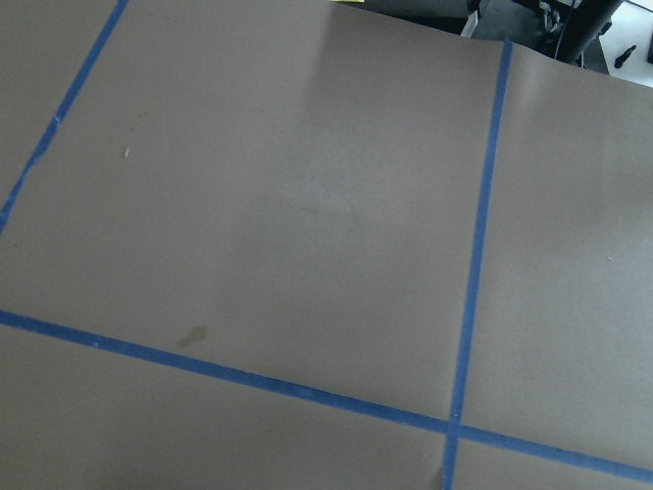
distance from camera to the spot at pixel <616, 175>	478mm
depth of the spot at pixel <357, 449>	361mm
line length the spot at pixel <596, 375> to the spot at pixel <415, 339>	159mm
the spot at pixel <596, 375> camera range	403mm
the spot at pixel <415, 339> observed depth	396mm
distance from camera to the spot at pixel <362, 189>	439mm
